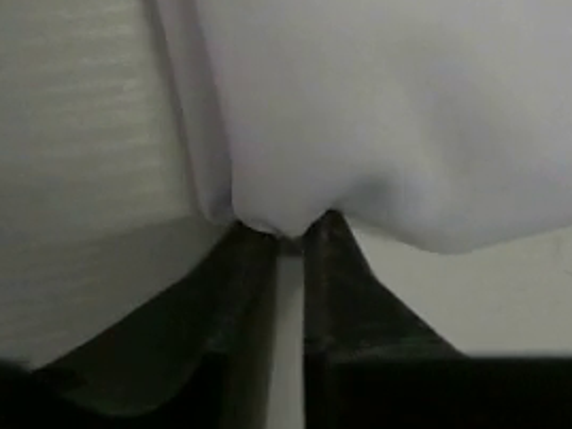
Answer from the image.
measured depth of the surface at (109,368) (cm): 9.2
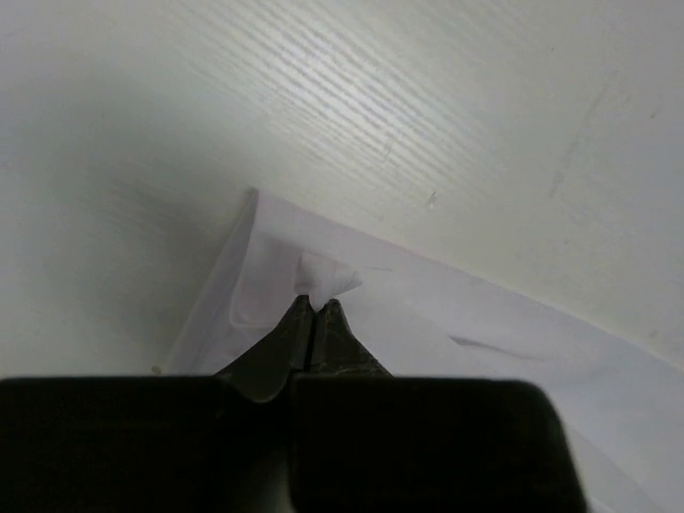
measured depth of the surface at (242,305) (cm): 19.7
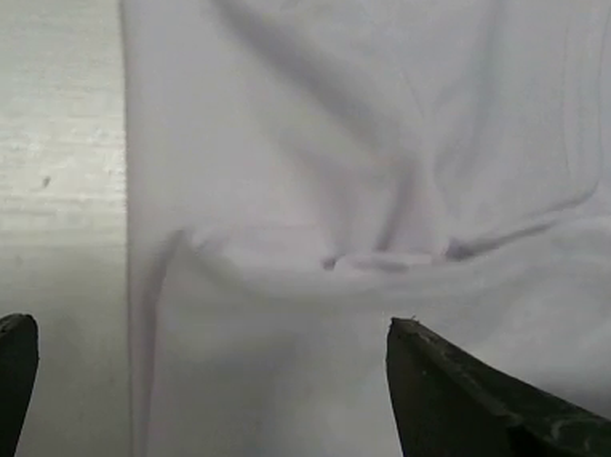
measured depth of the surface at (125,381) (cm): 20.0
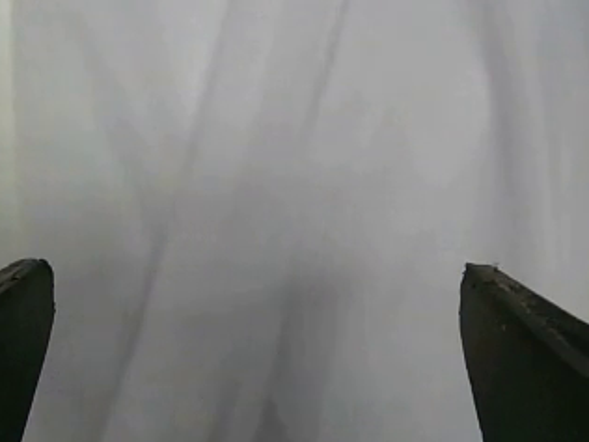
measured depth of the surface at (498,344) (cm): 12.4
